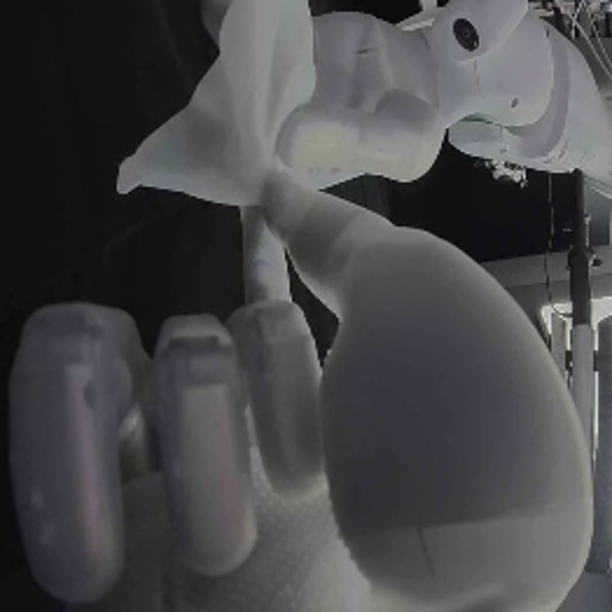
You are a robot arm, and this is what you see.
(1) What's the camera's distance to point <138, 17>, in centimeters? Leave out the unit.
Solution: 53.8
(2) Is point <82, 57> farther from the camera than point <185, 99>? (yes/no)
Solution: no
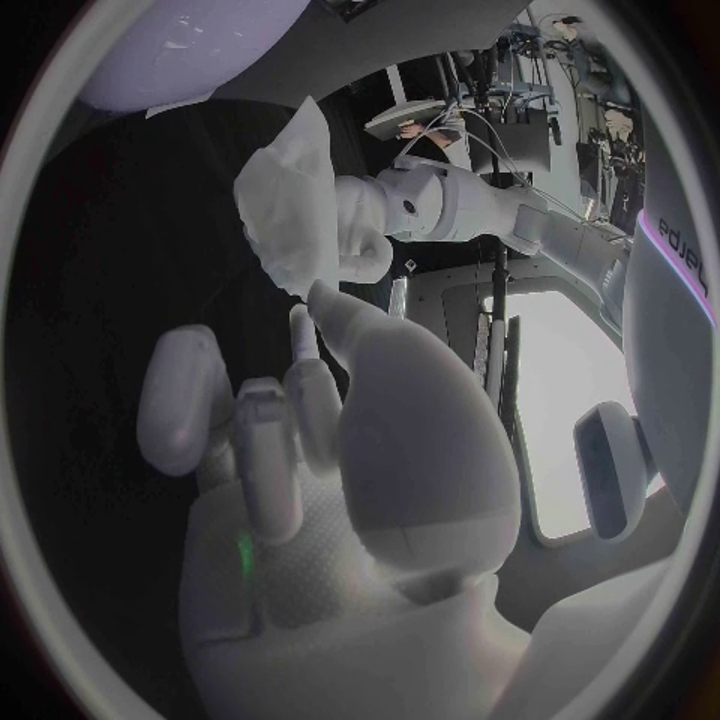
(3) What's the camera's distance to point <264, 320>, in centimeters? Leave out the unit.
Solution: 77.1
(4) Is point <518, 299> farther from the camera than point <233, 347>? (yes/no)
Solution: yes
